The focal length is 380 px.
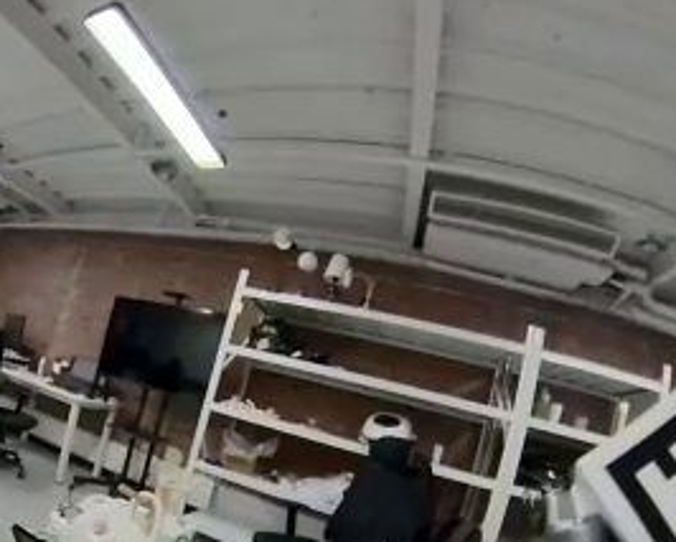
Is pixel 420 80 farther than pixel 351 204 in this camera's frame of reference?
No

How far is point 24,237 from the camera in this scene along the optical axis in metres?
4.10

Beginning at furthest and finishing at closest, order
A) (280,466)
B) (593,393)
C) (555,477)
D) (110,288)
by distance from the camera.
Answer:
1. (110,288)
2. (593,393)
3. (280,466)
4. (555,477)

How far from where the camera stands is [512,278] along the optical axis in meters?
3.20

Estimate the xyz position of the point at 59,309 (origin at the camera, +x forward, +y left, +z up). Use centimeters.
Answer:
(357.2, 304.9, -26.0)

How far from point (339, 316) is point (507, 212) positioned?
134.0 centimetres

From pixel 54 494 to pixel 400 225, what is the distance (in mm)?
3592

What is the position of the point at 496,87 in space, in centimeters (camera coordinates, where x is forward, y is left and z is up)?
(204.7, -83.5, 97.0)

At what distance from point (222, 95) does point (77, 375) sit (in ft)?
8.43

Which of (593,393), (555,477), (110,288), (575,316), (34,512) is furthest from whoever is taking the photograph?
(110,288)

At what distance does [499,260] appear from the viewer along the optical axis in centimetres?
303.2

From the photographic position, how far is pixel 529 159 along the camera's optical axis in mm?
2442

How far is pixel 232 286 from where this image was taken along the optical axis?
3.43m

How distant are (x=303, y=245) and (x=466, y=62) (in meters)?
2.03

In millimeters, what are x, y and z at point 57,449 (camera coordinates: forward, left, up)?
(2865, 2795, -1662)

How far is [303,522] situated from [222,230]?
8.966 feet

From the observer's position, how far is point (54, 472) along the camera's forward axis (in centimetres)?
232.8

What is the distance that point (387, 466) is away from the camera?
1.93 metres

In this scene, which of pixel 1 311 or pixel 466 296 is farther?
pixel 1 311

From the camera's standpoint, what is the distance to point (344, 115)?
2.49 meters

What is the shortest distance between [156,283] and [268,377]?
1539 mm

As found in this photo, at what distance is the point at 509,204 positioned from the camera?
2.60 metres
